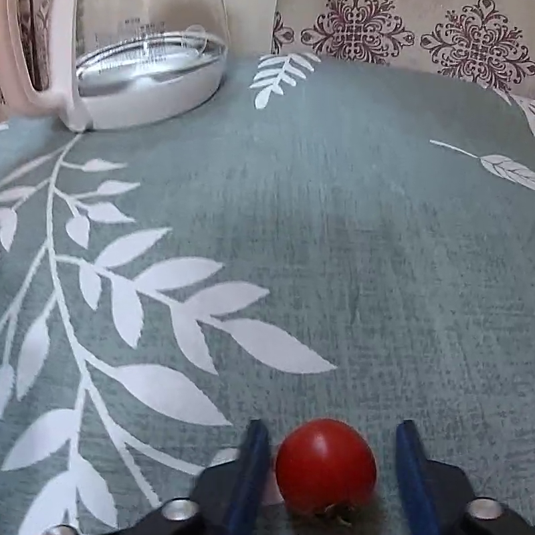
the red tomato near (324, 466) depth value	0.10 meters
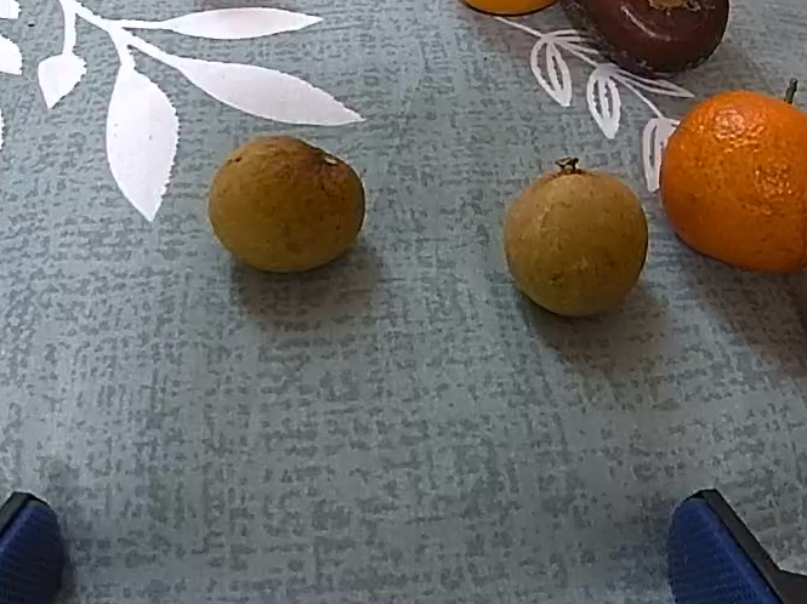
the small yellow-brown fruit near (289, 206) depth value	0.13 meters
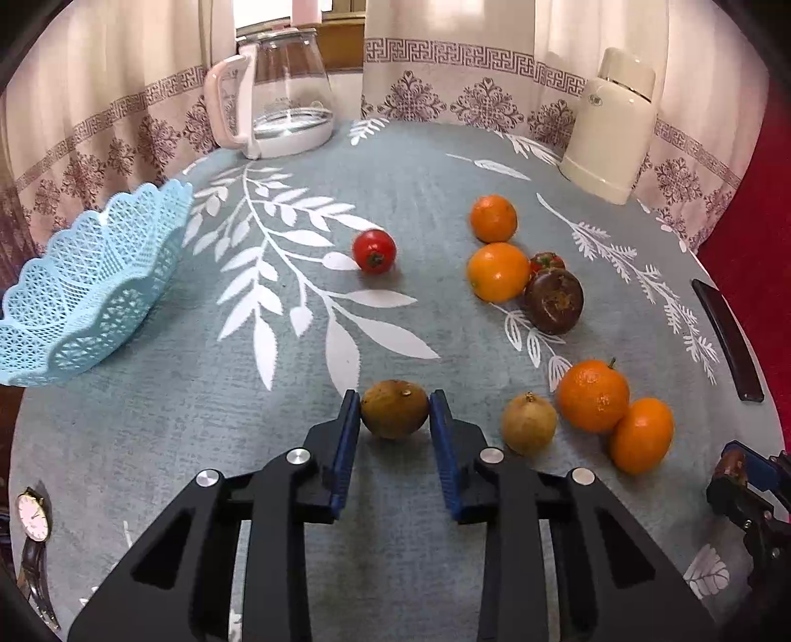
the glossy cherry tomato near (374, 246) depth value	0.19 meters
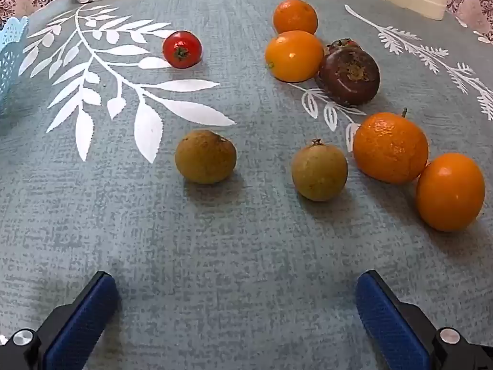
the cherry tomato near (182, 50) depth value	0.19 meters
